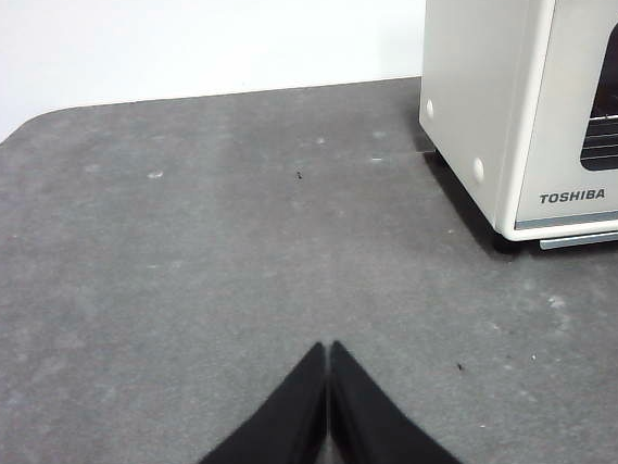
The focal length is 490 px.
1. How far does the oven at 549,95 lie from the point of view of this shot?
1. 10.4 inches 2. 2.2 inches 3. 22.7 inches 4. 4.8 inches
1
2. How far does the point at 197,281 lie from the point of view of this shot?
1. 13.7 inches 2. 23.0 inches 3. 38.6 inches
1
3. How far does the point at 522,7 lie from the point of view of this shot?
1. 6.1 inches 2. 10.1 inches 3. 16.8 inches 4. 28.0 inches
2
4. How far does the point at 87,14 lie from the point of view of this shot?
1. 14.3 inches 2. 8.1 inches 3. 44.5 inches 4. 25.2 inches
4
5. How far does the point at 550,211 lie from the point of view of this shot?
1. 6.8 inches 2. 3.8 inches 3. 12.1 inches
3
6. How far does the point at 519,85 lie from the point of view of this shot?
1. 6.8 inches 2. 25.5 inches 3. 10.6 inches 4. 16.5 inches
3
